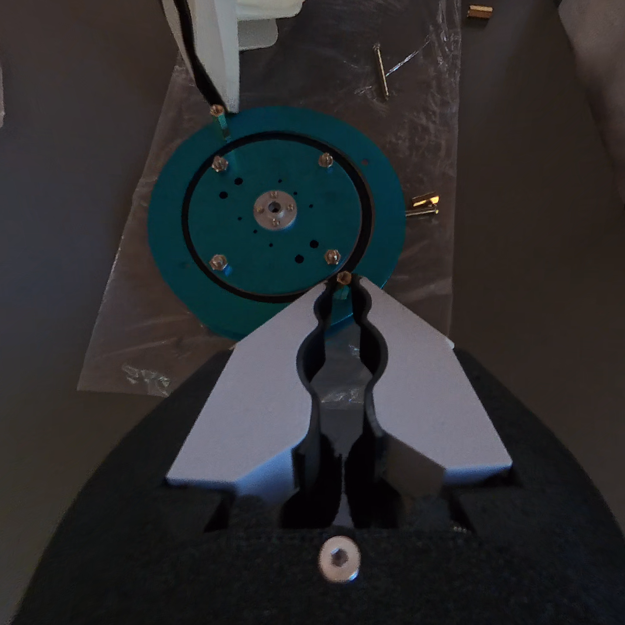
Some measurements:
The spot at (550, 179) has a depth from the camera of 19.6 cm.
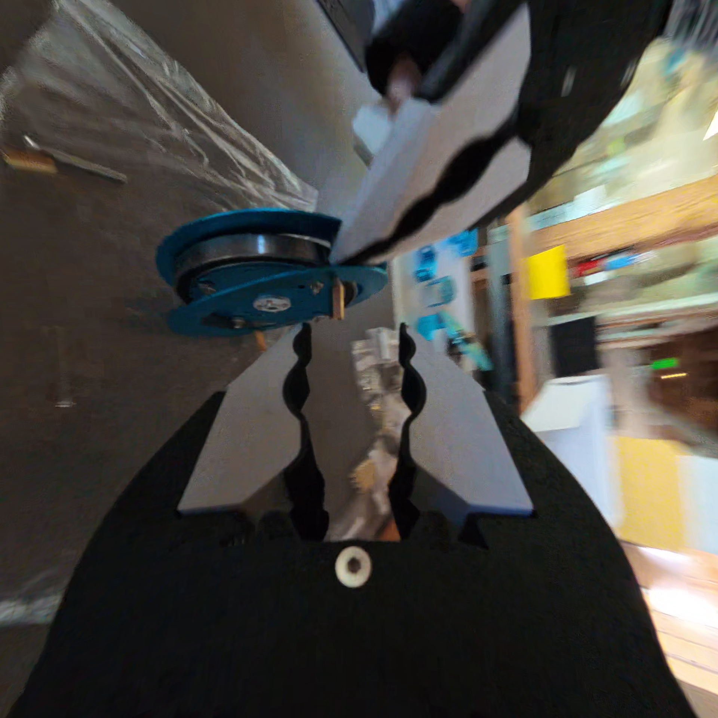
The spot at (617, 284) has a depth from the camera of 358.8 cm.
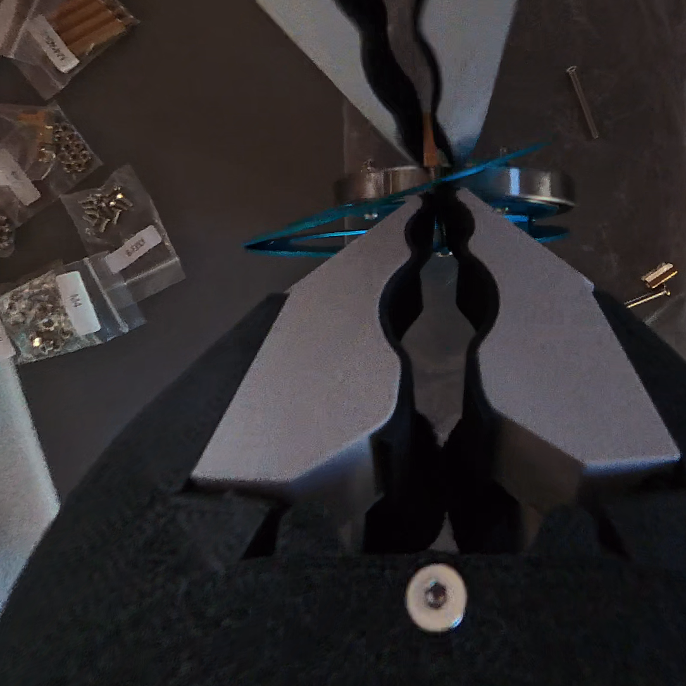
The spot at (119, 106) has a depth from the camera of 26.6 cm.
